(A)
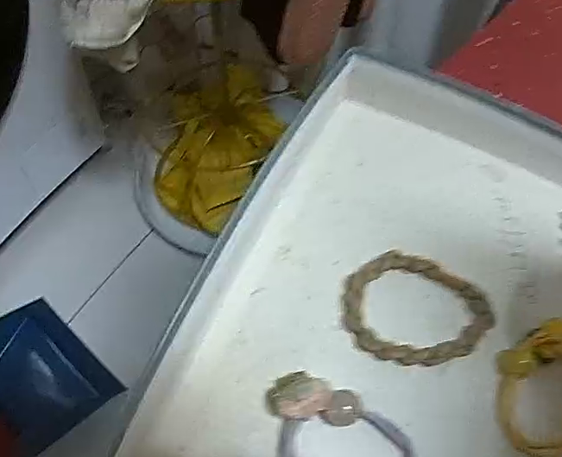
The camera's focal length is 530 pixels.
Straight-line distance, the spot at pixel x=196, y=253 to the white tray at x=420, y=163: 0.678 metres.
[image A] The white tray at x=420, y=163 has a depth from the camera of 0.264 metres.
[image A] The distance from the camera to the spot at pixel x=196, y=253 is 0.904 metres.
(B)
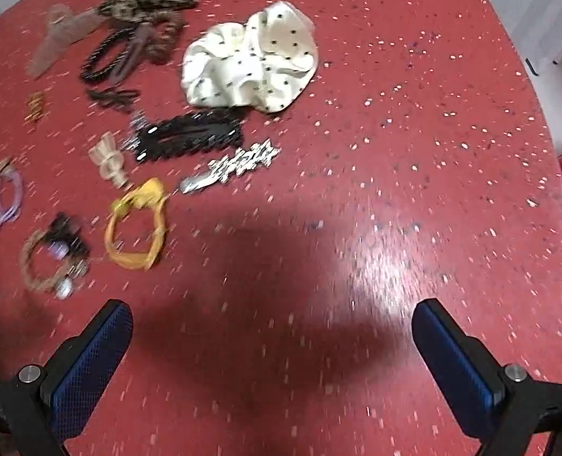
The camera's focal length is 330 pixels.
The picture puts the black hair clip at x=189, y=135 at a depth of 0.214 metres.
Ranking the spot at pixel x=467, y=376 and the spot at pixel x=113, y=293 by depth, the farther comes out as the spot at pixel x=113, y=293.
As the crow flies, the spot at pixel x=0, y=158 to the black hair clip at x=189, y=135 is 0.230 metres.
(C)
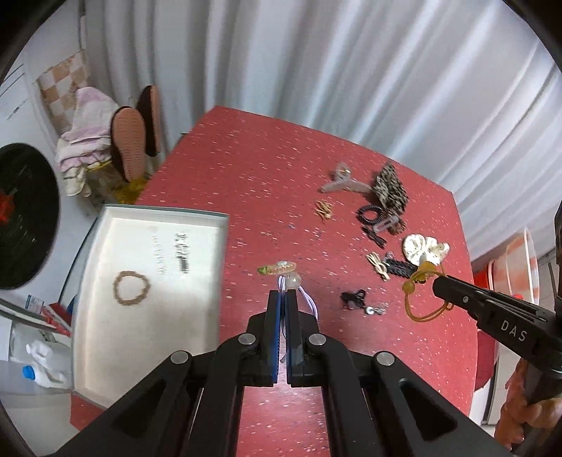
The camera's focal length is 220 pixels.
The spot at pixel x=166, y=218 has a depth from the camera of 0.293 metres.
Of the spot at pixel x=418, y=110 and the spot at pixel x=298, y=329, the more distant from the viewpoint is the spot at pixel x=418, y=110.
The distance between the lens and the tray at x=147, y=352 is 0.213 metres.
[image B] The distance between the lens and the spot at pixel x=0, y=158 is 0.247 metres.
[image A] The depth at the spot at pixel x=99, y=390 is 0.776 metres.
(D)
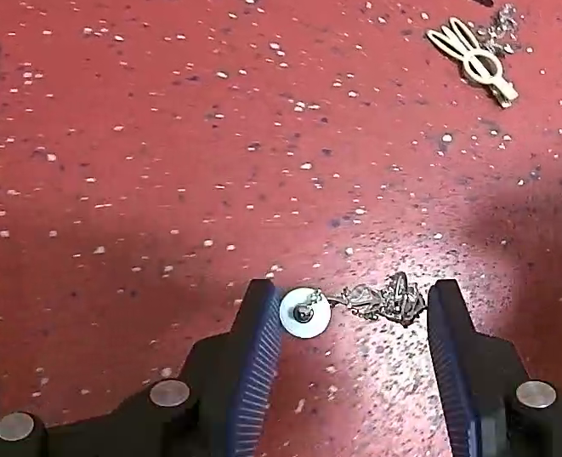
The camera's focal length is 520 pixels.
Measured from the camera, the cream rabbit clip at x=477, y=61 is 0.239 metres away.
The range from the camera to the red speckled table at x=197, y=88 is 0.241 metres.
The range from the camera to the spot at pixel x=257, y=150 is 0.235 metres.
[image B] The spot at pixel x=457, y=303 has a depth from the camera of 0.183 metres.
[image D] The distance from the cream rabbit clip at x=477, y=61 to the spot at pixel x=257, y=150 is 0.118 metres.
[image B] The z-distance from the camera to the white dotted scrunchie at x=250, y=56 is 0.179 metres.
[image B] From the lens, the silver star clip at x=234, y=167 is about 0.206 metres away.
